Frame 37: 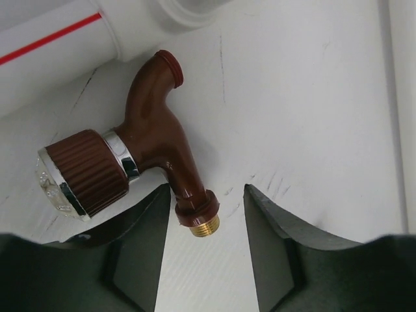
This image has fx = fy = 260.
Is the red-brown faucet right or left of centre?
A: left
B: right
A

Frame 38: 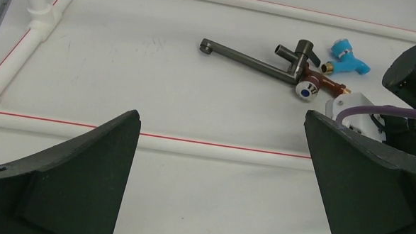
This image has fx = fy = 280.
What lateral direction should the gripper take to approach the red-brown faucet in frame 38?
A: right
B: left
A

